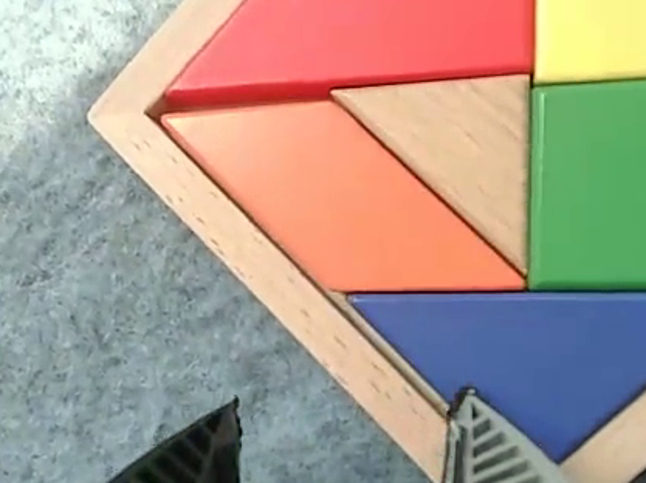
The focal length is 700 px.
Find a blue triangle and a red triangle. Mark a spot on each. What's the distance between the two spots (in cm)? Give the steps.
Blue triangle: at (560, 361), depth: about 12.3 cm
Red triangle: at (338, 19), depth: about 12.9 cm
Gap in the image plane: about 7.3 cm
Depth gap = 12.9 - 12.3 = 0.6 cm
Straight-line distance = sqrt(gap in the image plane^2 + depth gap^2) = sqrt(7.3^2 + 0.6^2) = 7.3 cm
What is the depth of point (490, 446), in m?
0.108
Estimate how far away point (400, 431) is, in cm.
13.1
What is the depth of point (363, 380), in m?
0.131
